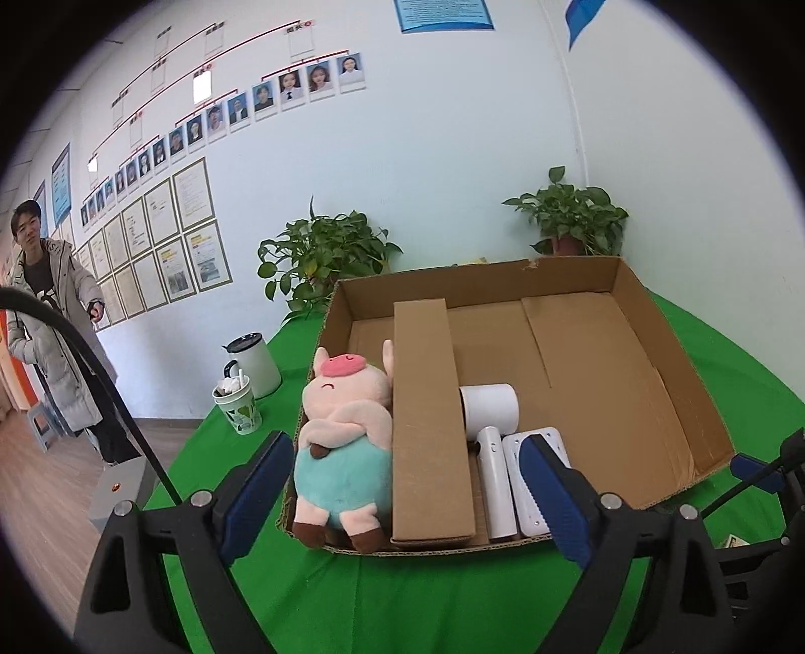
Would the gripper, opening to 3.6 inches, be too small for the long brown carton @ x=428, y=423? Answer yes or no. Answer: no
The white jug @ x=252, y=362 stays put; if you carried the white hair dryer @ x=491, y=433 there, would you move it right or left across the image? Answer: left
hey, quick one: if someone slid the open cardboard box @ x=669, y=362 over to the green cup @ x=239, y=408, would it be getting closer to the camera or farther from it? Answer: farther
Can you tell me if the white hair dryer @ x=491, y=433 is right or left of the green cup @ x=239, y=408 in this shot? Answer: right
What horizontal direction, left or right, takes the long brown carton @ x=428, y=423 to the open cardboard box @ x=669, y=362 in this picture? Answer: right
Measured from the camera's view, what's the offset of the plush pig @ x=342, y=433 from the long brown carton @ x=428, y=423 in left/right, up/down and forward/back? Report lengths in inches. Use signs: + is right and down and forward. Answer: (-2.6, 0.2, -0.5)
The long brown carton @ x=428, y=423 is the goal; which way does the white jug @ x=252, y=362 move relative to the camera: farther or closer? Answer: closer
